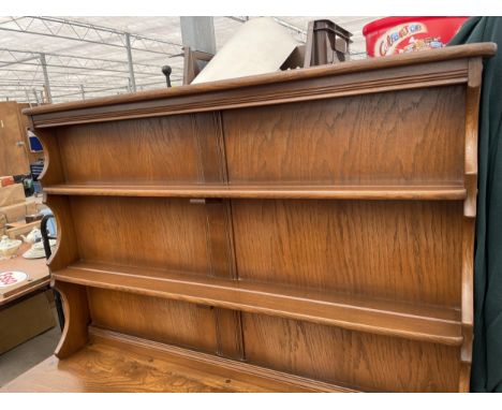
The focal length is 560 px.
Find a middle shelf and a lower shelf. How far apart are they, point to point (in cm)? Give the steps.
Middle shelf: at (266, 190), depth ≈ 148.3 cm
Lower shelf: at (278, 301), depth ≈ 156.0 cm
Difference across the image ≈ 30.7 cm
Depth difference = 156.0 - 148.3 = 7.7 cm
Total distance = √(difference across the image² + depth difference²) = √(30.7² + 7.7²) = 31.7 cm
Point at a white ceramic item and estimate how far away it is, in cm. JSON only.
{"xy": [38, 250], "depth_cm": 285.1}
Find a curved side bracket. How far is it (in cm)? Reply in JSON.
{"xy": [73, 319], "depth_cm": 199.3}
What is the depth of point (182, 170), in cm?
171.5
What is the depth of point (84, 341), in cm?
203.6
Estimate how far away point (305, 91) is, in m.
1.39
